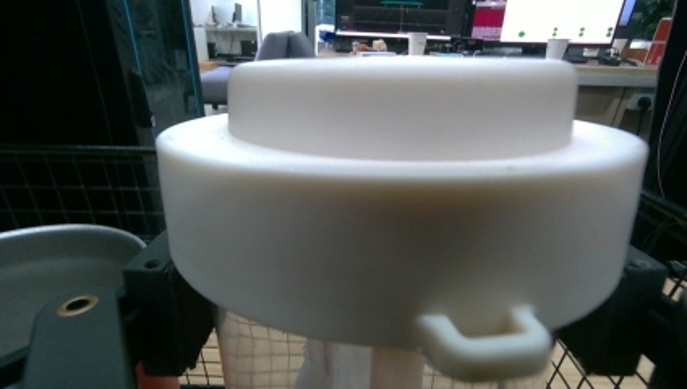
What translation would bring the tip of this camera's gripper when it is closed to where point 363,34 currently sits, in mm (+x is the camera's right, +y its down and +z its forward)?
(85, -716, 1451)

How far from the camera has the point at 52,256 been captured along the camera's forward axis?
0.437 ft

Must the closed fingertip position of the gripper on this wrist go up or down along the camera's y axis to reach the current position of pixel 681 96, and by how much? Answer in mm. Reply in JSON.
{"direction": "up", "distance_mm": 277}

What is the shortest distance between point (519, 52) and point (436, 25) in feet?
1.274

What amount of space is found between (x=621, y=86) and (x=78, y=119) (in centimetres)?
188.8

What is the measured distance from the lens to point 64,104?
3.359 feet

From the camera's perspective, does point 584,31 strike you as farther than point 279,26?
No

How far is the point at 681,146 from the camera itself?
969 millimetres

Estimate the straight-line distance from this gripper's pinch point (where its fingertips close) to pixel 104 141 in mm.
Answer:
1226

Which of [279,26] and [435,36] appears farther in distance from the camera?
[279,26]

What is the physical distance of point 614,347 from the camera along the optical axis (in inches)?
2.76

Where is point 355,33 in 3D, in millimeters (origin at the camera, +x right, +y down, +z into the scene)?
(58, -725, 1582)

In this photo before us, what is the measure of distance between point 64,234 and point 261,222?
0.412ft

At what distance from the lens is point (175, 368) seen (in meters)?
0.073

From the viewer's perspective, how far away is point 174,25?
1.393 metres

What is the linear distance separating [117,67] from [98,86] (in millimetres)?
90

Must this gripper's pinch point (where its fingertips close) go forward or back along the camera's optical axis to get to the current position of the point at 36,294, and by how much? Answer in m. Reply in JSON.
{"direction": "forward", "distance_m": 0.024}

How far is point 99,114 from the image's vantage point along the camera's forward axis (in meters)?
1.040

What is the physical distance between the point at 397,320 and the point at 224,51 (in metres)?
4.649

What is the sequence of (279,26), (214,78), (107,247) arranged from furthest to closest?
(279,26) > (214,78) > (107,247)

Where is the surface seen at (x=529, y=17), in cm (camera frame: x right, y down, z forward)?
(83.1, -79.0, 155.9)

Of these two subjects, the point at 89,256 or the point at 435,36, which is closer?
the point at 89,256

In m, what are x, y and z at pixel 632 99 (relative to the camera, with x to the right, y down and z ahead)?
(1.120, -0.365, 1.349)

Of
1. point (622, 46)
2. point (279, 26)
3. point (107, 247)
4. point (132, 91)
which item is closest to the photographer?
point (107, 247)

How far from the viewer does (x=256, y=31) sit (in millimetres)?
4013

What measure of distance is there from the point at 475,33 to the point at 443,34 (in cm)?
15.2

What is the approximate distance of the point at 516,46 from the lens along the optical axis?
5.296 feet
